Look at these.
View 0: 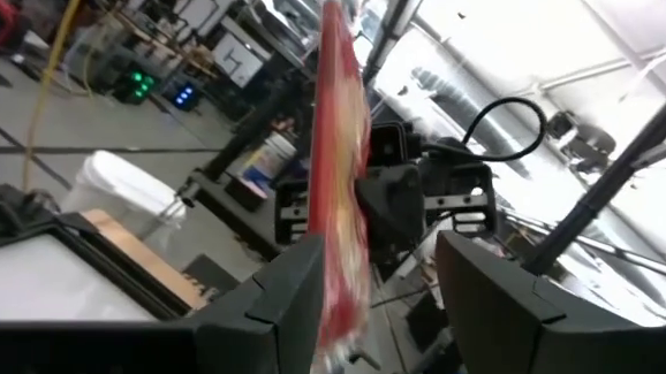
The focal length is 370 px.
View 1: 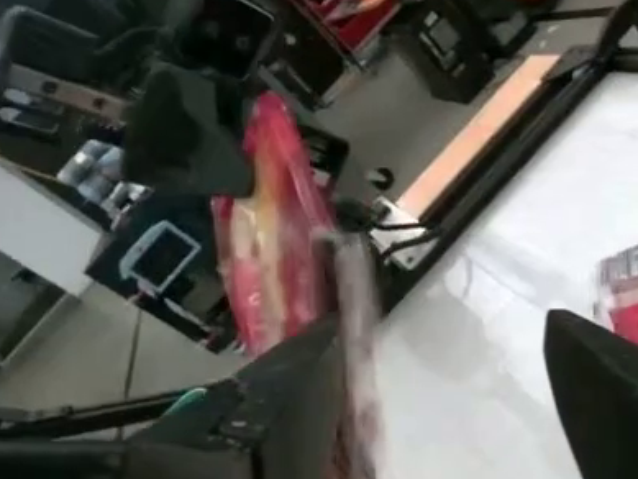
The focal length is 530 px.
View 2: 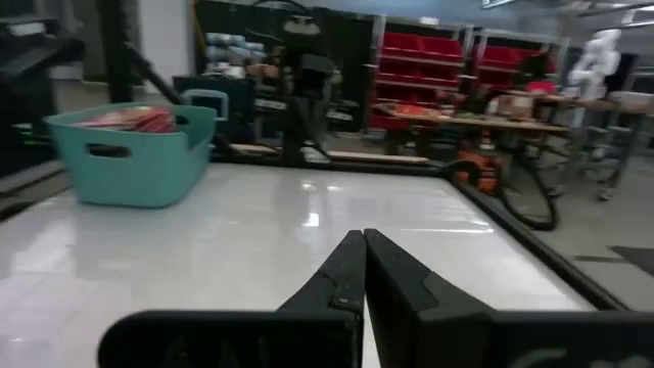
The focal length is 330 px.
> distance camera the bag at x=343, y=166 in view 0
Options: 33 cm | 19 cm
19 cm
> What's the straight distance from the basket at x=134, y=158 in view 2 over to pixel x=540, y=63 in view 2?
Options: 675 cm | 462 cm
462 cm
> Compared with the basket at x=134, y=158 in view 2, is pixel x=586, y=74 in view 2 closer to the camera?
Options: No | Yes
No
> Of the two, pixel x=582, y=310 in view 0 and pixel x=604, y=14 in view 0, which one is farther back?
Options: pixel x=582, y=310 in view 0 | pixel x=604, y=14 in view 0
pixel x=604, y=14 in view 0
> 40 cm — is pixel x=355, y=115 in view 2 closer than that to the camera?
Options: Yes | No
No
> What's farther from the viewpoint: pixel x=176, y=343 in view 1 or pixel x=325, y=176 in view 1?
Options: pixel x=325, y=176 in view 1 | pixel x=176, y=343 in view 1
pixel x=176, y=343 in view 1
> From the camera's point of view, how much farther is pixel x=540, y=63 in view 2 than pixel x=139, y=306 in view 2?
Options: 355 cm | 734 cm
355 cm
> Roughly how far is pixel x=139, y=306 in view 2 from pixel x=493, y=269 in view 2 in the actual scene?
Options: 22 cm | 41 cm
41 cm
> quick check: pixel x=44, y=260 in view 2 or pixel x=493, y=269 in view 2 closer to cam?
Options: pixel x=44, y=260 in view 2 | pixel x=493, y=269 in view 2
pixel x=44, y=260 in view 2
